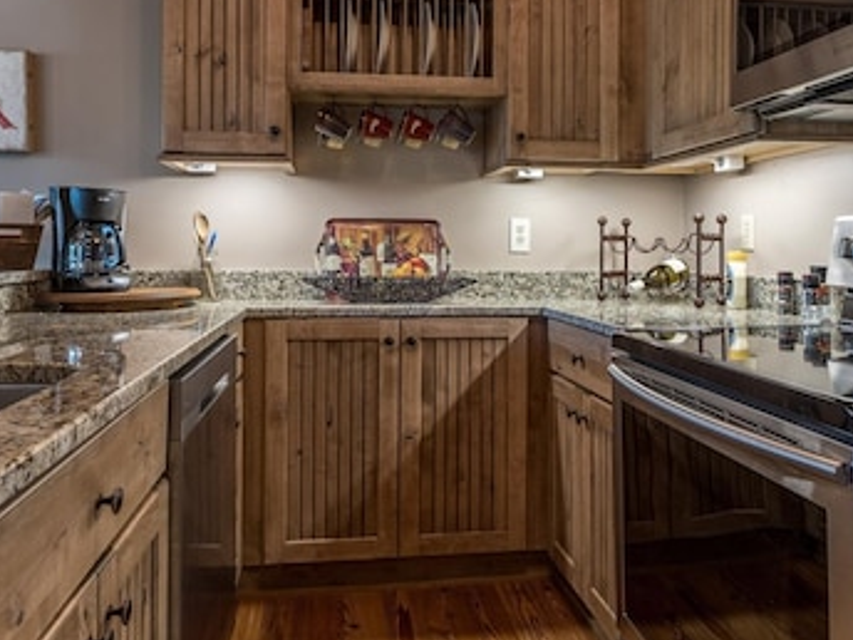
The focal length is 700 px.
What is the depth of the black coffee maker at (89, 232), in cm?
208.8
